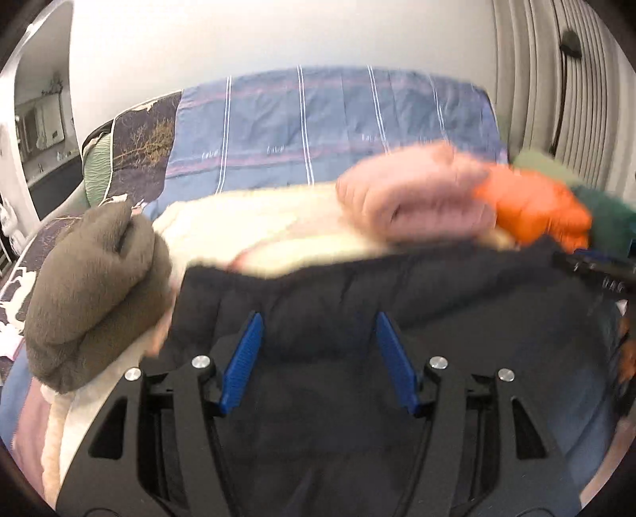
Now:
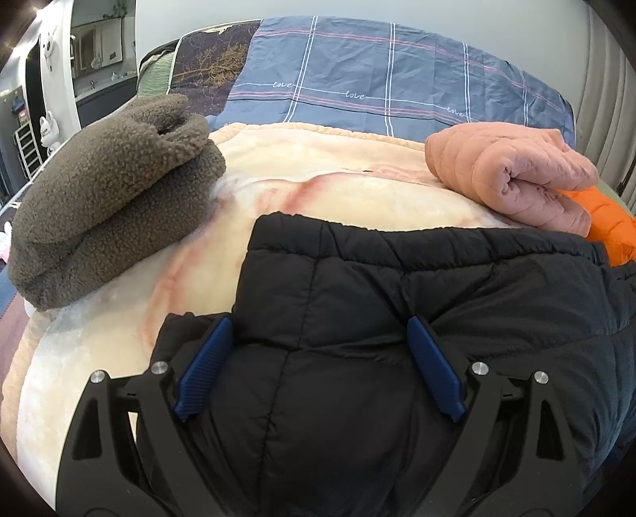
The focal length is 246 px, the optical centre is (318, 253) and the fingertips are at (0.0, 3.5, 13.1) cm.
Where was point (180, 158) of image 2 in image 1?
[140, 276]
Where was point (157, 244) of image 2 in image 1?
[139, 330]
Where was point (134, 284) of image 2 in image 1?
[130, 361]
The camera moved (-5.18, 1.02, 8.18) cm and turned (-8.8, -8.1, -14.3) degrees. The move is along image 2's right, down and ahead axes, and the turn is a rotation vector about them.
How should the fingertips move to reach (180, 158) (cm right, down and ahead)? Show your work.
In image 1: (140, 276)
Lens distortion: too large to triangulate
Depth ≈ 15.0 cm
Right of the camera ≈ -10.1 cm
Down from the camera ≈ -7.0 cm
From the fingertips = (right, down, depth) - fingertips = (-10.1, -7.0, 15.0) - (0.0, 3.5, 13.1) = (-10.1, -10.5, 1.9) cm
Between the fingers? no
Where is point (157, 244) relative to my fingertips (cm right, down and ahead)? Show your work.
In image 1: (139, 330)
Lens distortion: too large to triangulate
Depth ≈ 17.3 cm
Right of the camera ≈ -13.4 cm
Down from the camera ≈ -0.8 cm
From the fingertips = (right, down, depth) - fingertips = (-13.4, -0.8, 17.3) - (0.0, 3.5, 13.1) = (-13.4, -4.3, 4.2) cm
Between the fingers? no
